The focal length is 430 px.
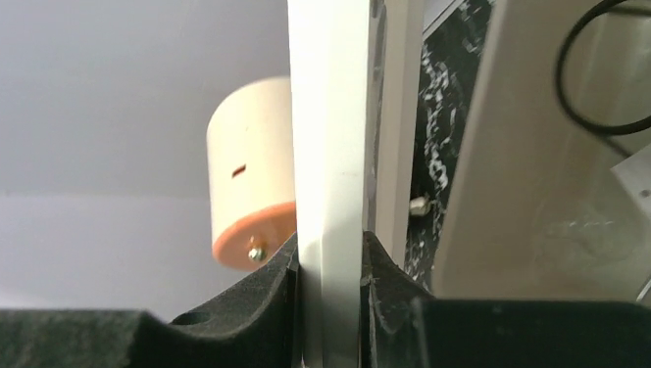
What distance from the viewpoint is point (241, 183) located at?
0.459m

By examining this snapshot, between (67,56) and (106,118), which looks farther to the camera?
(106,118)

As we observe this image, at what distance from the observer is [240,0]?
0.508 m

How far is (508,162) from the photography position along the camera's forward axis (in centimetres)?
31.8

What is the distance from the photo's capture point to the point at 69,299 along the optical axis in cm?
83.2

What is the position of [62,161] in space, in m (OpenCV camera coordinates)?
(-0.463, -0.040, 0.779)

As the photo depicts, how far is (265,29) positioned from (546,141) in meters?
0.380

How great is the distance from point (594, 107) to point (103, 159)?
0.777 metres

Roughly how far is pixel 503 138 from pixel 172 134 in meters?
0.599

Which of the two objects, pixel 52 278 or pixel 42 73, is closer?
pixel 42 73

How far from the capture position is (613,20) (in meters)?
0.325

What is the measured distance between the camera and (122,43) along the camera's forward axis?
0.549 metres

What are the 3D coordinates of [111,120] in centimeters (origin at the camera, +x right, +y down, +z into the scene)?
(-33.7, -10.0, 69.5)

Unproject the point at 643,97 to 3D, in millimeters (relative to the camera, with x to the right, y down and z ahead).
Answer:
(259, -71, 326)

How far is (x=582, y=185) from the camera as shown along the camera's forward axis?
35.8 cm

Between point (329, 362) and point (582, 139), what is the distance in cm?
33.1

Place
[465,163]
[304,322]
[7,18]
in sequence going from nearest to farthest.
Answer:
1. [304,322]
2. [465,163]
3. [7,18]

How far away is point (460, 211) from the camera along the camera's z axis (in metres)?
0.312

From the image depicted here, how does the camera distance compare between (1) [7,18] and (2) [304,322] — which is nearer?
(2) [304,322]

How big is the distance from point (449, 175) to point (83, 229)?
0.749 metres

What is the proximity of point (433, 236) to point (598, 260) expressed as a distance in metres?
0.210

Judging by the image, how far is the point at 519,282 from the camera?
0.355 meters

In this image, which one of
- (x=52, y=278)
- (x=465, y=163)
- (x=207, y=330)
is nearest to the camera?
(x=207, y=330)
